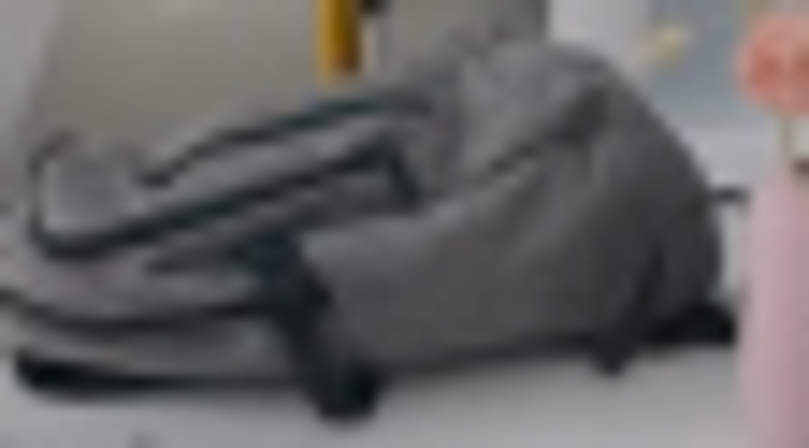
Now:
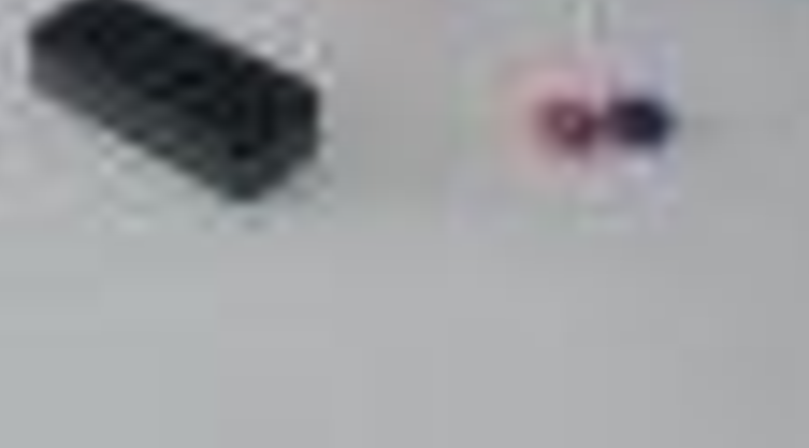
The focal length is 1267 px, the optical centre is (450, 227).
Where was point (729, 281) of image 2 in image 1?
out of view
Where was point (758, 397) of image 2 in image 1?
out of view
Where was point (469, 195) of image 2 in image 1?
out of view
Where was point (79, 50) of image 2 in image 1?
out of view
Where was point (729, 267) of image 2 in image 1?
out of view
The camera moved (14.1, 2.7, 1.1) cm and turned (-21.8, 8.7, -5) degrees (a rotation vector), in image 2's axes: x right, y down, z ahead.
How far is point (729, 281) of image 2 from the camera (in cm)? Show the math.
Same point in image 1: out of view, so can't triangulate
Depth by eye ~ 50.7 cm
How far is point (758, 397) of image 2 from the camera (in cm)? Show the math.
Same point in image 1: out of view, so can't triangulate
Depth by eye ~ 46.1 cm
